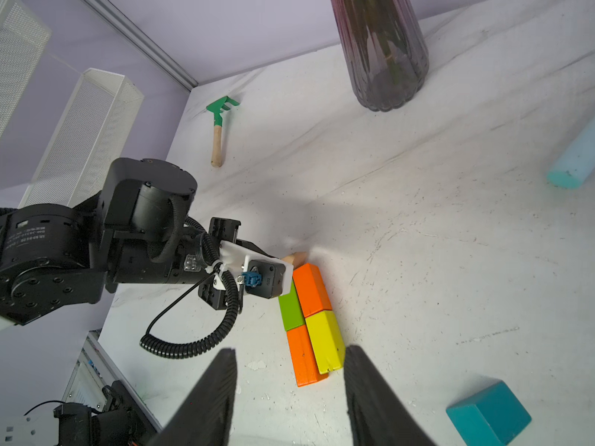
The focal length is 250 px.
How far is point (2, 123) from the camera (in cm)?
42.8
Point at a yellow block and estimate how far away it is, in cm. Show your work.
Location: (322, 326)
Endpoints: (312, 345), (341, 336)
Apparent size = sqrt((341 - 312)^2 + (345 - 336)^2) = 30 px
Real size ≈ 3.7 cm
Distance = focal length * real size / apparent size = 250 * 3.7 / 30 = 30.8 cm
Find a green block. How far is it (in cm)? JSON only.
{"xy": [292, 316], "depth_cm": 32.8}
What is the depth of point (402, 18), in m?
0.28
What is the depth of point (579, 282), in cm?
22.1
